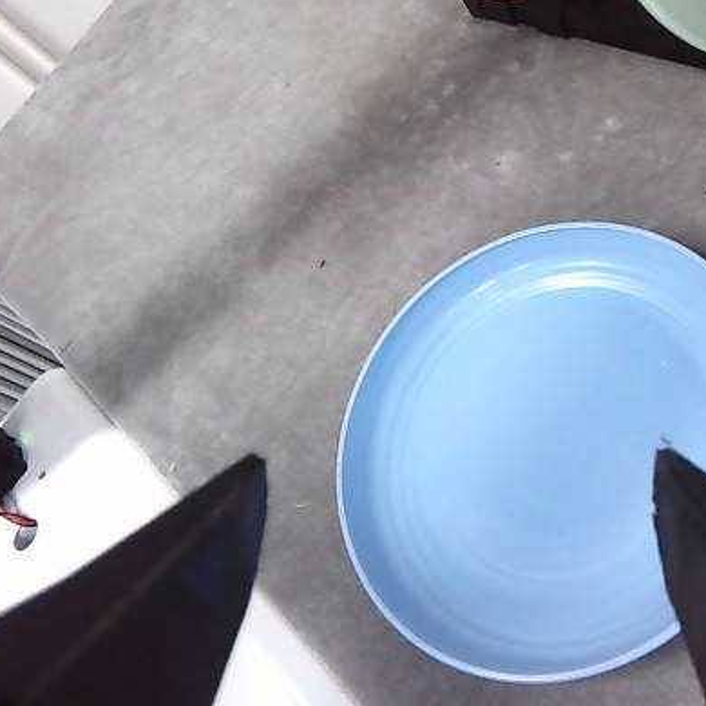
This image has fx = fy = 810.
In the pointing direction, the distance still to close between the jaws and the blue plate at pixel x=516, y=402 is 0.227 m.
The lateral shift required before the jaws line up with the blue plate is 0.028 m to the right.
